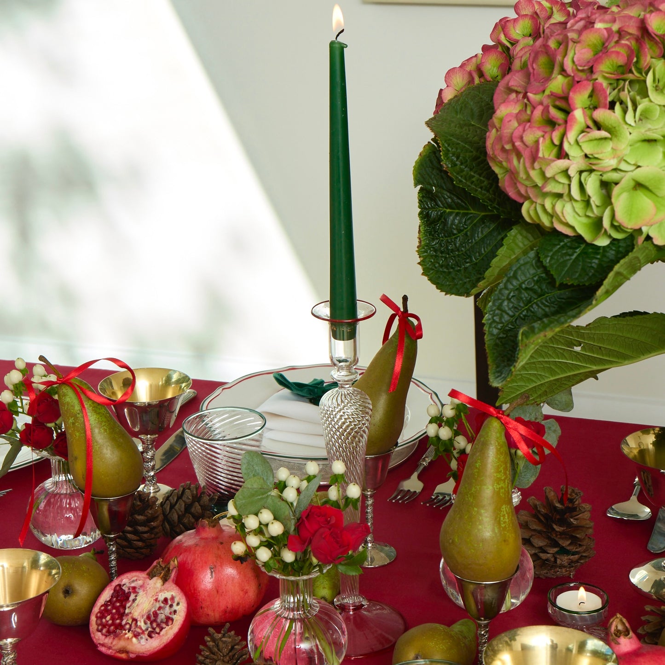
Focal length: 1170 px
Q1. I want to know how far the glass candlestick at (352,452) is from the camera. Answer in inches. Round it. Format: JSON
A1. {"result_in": 37}

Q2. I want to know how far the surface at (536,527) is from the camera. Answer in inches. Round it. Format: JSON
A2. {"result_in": 40}

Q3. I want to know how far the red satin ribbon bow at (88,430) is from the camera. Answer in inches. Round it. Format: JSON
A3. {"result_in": 37}

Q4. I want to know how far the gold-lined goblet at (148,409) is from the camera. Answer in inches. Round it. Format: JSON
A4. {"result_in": 44}

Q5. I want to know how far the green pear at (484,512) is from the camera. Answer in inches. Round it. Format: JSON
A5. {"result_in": 32}

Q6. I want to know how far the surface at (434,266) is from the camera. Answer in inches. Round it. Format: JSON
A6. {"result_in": 32}

